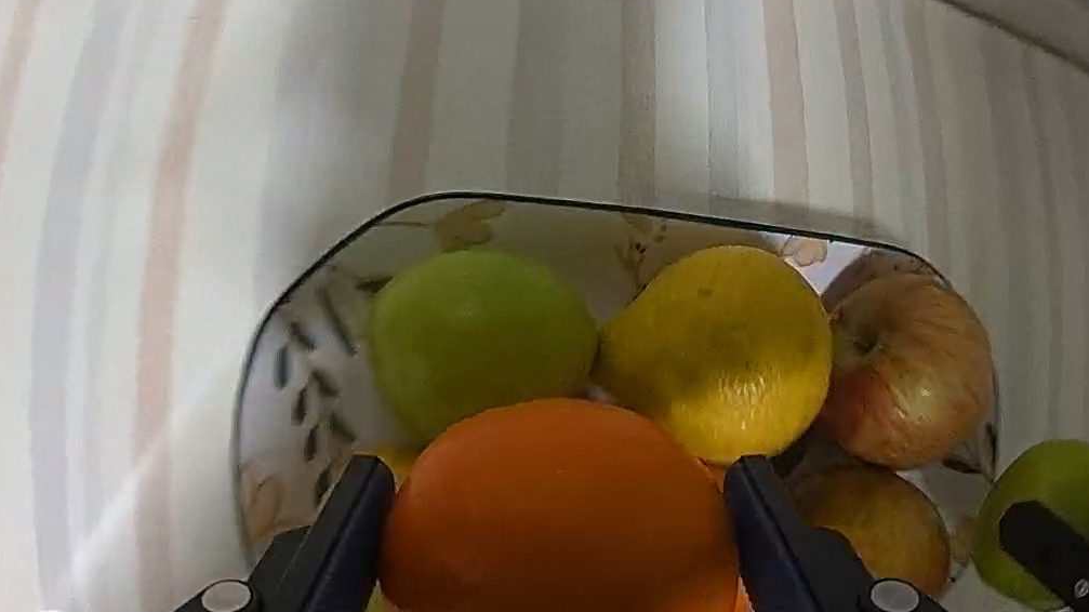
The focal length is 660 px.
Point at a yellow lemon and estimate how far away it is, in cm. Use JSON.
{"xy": [719, 353], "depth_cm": 16.2}
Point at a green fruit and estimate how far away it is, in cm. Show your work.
Pixel: (481, 342)
Edge pixels: (372, 369), (582, 298)
Apparent size = √((582 − 372)² + (369 − 298)²) = 222 px
Actual size ≈ 5.7 cm
Depth = focal length × actual size ÷ apparent size = 660 × 5.7 ÷ 222 = 16.9 cm
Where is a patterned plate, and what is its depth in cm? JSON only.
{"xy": [292, 358], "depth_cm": 18.0}
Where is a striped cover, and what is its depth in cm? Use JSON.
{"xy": [140, 163], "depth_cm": 19.4}
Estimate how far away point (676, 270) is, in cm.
17.9
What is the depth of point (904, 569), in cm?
16.4
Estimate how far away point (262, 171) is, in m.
0.204
